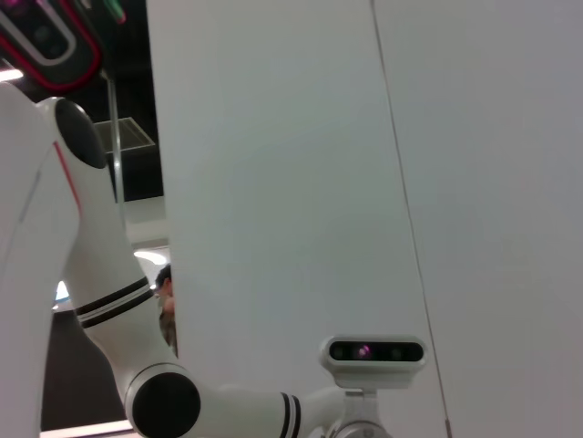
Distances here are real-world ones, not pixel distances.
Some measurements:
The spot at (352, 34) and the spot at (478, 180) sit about 33 centimeters from each other.
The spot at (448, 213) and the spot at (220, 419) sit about 51 centimeters from each other.
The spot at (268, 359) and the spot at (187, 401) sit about 37 centimeters from each other.
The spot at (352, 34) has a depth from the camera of 95 centimeters.
